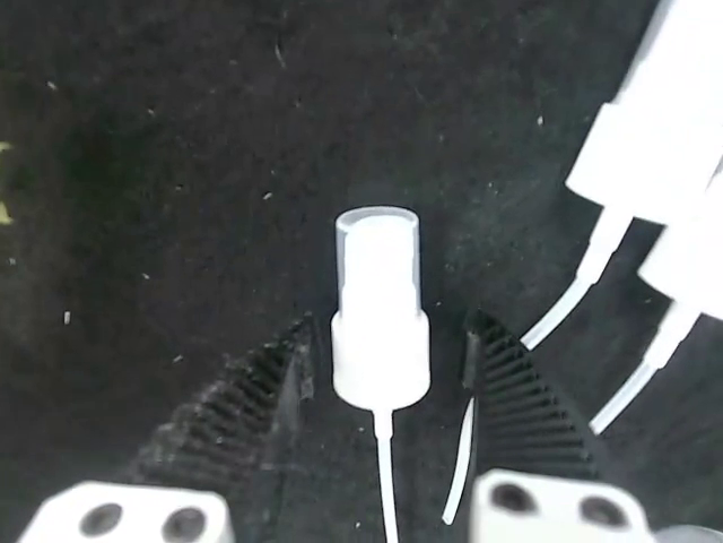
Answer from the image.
Tell me the distance between the camera and the point at (645, 381).

126mm

How far is the point at (542, 487) away from the point at (716, 138)?

71mm

Is the point at (79, 240) set back farther from the camera than the point at (542, 487)? Return a boolean.

True

Is the camera closer to the point at (716, 138) than to the point at (46, 166)? Return a boolean.

True

